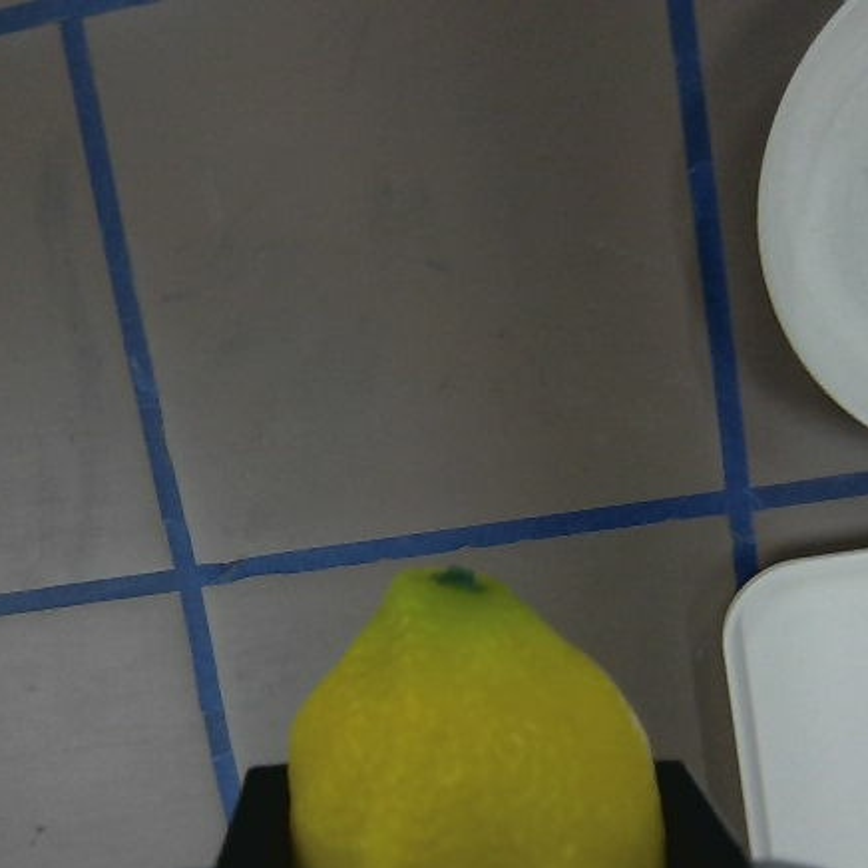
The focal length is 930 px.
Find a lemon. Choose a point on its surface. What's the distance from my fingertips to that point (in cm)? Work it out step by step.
Where the fingertips would meet: pixel (464, 811), depth ≈ 16.0 cm
Lemon: pixel (478, 807), depth ≈ 12.6 cm
Forward = object depth - fingertip depth = 12.6 - 16.0 = -3.4 cm
Right of the fingertips ≈ -0.1 cm
Down from the fingertips ≈ -1.3 cm
Distance = √(forward² + right² + down²) = √((-3.4)² + (-0.1)² + (-1.3)²) = 3.6 cm
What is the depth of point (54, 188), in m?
0.376
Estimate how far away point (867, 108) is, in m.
0.347
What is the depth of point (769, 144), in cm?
33.0
